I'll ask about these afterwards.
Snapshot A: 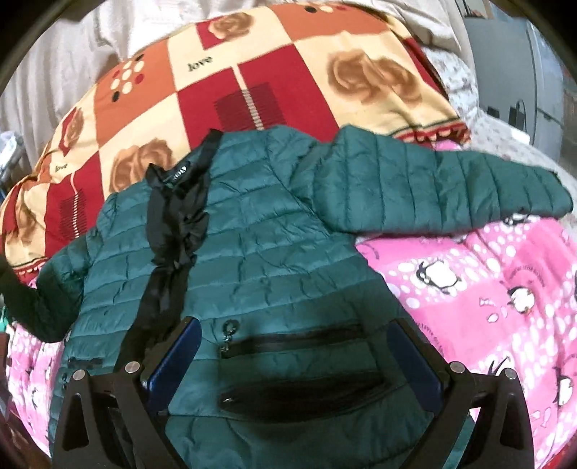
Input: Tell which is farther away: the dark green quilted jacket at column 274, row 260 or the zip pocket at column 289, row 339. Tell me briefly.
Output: I'd go with the dark green quilted jacket.
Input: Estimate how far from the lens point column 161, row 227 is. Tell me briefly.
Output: The camera is 30.7 cm from point column 161, row 227.
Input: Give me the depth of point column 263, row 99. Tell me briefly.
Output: Its depth is about 34.9 cm.
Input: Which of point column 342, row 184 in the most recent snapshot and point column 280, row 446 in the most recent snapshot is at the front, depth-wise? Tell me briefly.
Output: Point column 280, row 446 in the most recent snapshot, it seems.
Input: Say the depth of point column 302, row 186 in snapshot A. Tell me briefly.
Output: Point column 302, row 186 in snapshot A sits about 28.9 cm away.
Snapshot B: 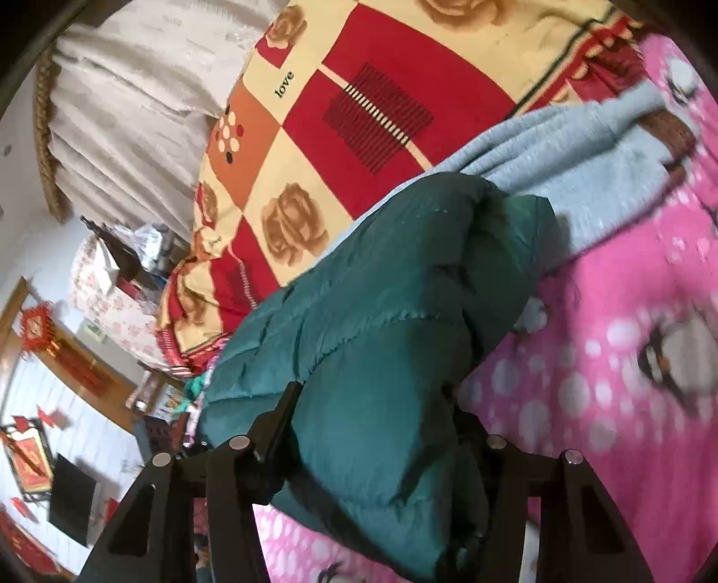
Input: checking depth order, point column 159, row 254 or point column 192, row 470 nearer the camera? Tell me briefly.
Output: Should be point column 192, row 470.
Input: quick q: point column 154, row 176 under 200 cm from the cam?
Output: Yep.
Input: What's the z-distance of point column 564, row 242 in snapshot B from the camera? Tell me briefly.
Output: Close to 14.7 cm.
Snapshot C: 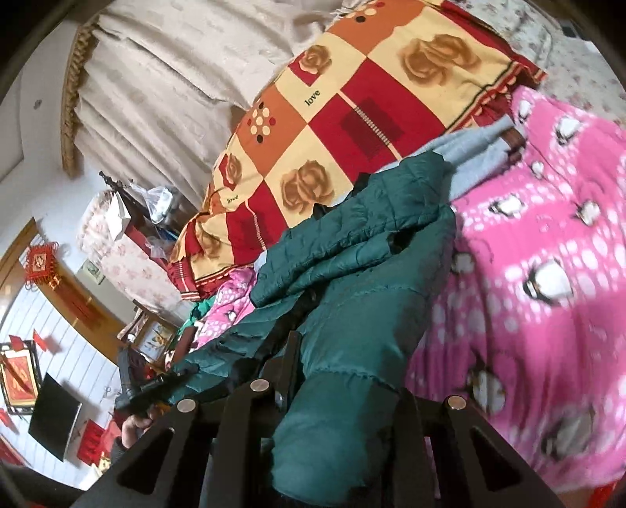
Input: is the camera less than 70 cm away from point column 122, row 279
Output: Nope.
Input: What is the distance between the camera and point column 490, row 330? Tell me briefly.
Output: The camera is 16.8 cm from point column 490, row 330.
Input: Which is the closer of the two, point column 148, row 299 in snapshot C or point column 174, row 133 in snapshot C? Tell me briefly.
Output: That's point column 174, row 133 in snapshot C.
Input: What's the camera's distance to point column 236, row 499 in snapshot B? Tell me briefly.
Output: 5.2 cm, roughly.
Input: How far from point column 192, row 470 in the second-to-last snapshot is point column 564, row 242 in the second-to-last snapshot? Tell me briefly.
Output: It's about 23.0 cm.
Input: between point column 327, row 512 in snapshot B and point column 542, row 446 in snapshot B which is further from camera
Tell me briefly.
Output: Point column 542, row 446 in snapshot B is deeper.
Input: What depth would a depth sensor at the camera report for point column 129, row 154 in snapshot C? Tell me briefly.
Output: The depth is 113.1 cm.
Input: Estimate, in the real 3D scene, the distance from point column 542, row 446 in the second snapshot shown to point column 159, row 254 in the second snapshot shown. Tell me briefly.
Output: ~154.7 cm
